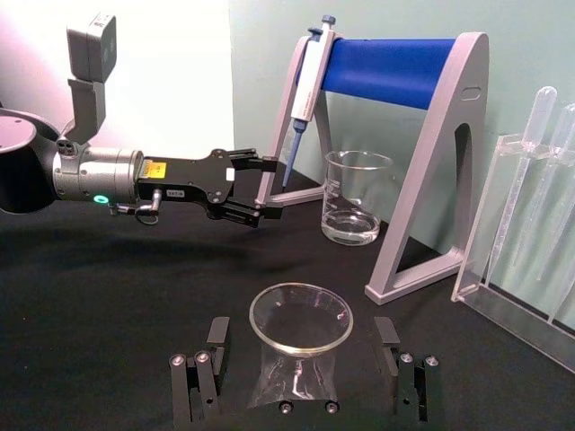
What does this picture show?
A robot arm and a gripper work at a dark table with clear glassware, a pipette on a blue and grey stand, and tubes in a clear rack.

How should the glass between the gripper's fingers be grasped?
Gently, to avoid breaking it

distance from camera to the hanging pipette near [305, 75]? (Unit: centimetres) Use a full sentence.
Looking through the camera, the hanging pipette near [305, 75] is about 48.6 cm away.

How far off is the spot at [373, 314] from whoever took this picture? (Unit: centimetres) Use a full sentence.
Seen from the camera, the spot at [373, 314] lies at a depth of 37.2 cm.

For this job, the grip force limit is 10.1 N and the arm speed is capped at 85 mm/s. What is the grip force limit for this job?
The grip force limit is 10.1 N.

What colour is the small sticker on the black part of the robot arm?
Yellow

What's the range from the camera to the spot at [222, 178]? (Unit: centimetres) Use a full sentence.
Seen from the camera, the spot at [222, 178] lies at a depth of 37.2 cm.

